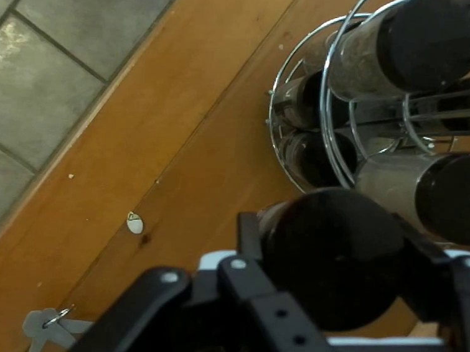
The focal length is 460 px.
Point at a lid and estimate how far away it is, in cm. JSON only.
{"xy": [335, 269], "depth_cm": 14.1}
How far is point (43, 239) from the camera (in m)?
0.415
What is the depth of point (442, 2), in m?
0.212
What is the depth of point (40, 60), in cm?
120.2
